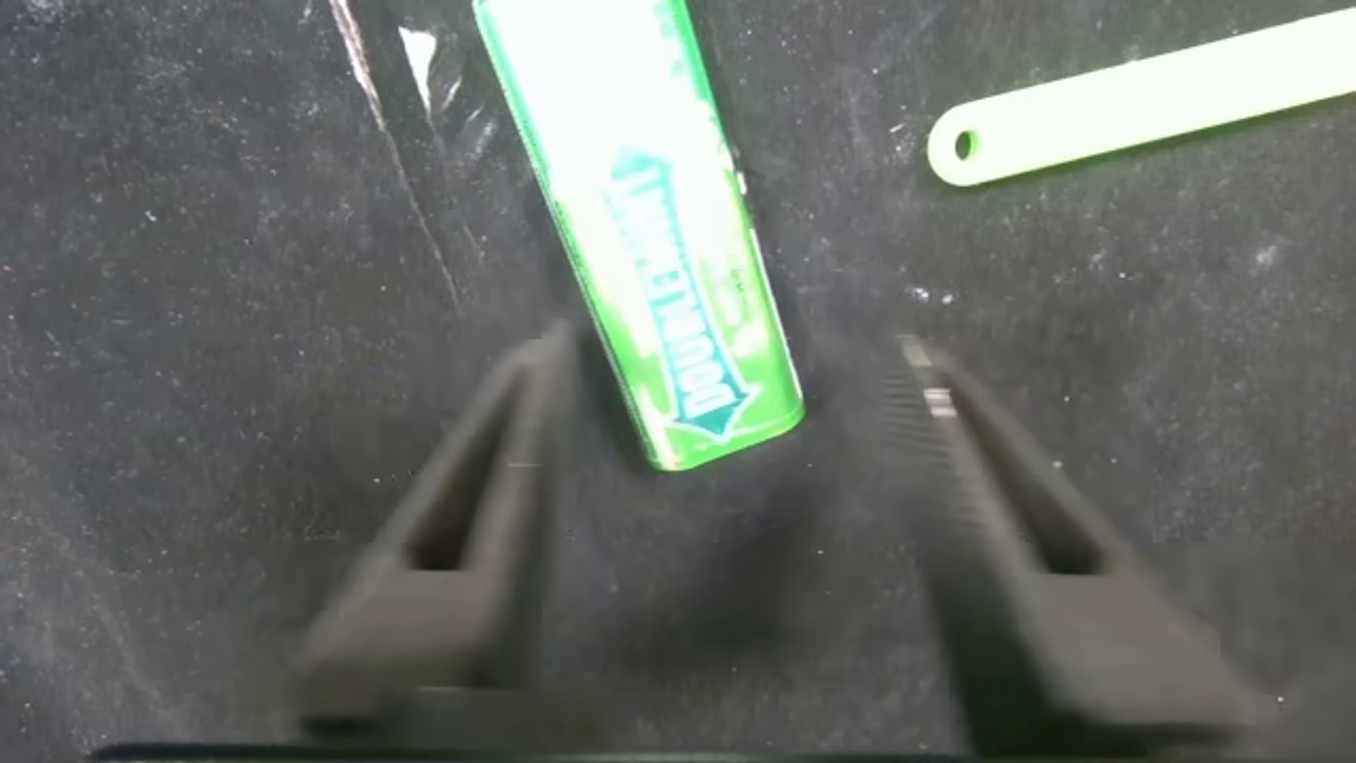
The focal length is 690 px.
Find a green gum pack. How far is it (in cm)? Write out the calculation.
Location: (596, 56)
Endpoints: (564, 242), (737, 176)
Apparent size = sqrt((737 - 564)**2 + (242 - 176)**2) = 185 px
Actual size ~ 2.9 cm
Depth = focal length * actual size / apparent size = 690 * 2.9 / 185 = 10.8 cm
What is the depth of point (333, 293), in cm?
12.1
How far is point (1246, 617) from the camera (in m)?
0.172
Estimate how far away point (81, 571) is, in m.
0.130
